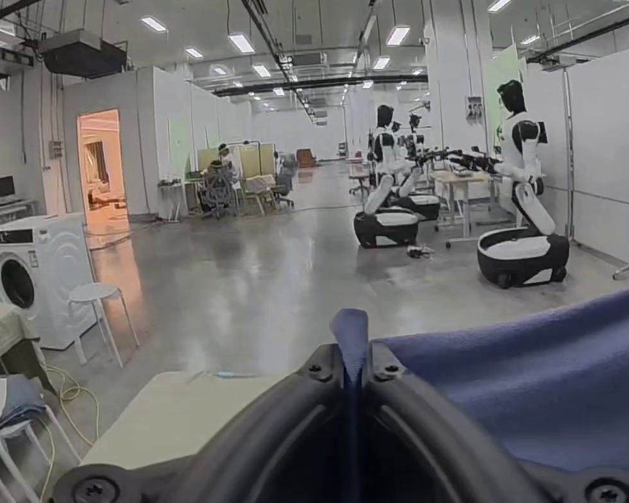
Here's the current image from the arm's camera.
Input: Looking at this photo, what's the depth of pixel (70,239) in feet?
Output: 7.4 feet
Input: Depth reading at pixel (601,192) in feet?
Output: 8.2 feet
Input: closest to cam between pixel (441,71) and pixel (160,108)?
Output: pixel (441,71)
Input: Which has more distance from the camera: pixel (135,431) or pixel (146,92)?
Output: pixel (146,92)
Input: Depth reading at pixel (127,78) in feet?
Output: 20.2 feet
